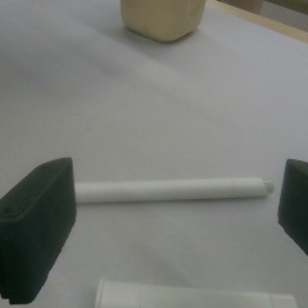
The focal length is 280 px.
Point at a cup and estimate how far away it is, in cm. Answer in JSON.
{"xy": [161, 15], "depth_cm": 30.4}
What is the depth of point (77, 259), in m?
0.15
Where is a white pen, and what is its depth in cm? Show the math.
Location: (169, 189)
Edge pixels: (173, 179), (174, 200)
Span in the image = √((174 - 173)² + (200 - 179)²) = 21 px
Physical span ≈ 1.3 cm
Distance = focal length · physical span / span in the image = 280 · 1.3 / 21 = 17.3 cm
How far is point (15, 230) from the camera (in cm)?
6.1
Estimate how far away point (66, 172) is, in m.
0.09
